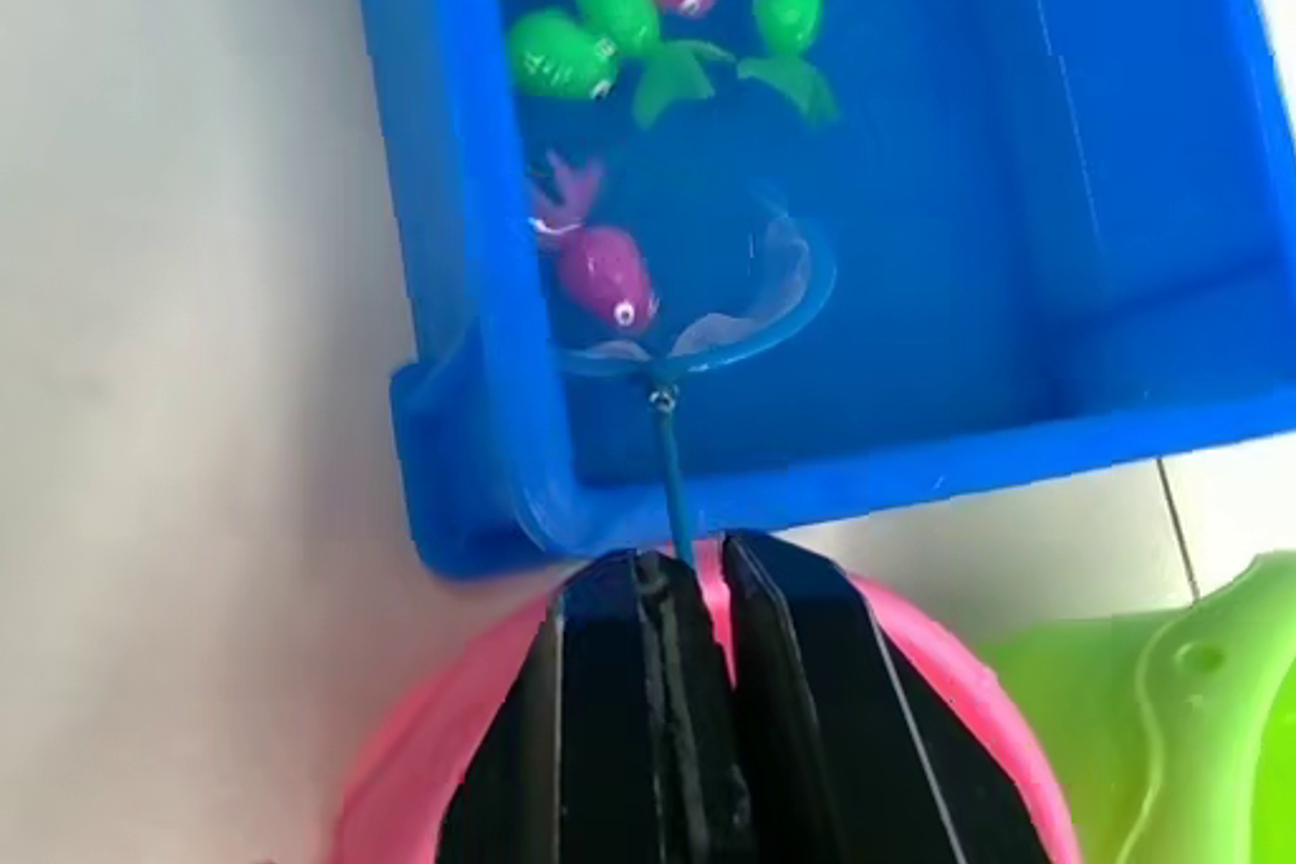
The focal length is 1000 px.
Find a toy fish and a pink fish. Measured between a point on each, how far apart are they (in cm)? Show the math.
Toy fish: pixel (562, 59), depth ≈ 21.2 cm
Pink fish: pixel (602, 261), depth ≈ 20.9 cm
Difference across the image ≈ 4.5 cm
Depth difference = 21.2 - 20.9 = 0.3 cm
Straight-line distance = √(difference across the image² + depth difference²) = √(4.5² + 0.3²) = 4.5 cm
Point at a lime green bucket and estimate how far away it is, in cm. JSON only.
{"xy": [1241, 741], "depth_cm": 16.2}
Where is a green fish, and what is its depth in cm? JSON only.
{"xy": [786, 6], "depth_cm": 23.4}
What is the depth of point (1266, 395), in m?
0.210
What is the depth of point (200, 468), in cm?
18.7
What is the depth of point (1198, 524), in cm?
28.4
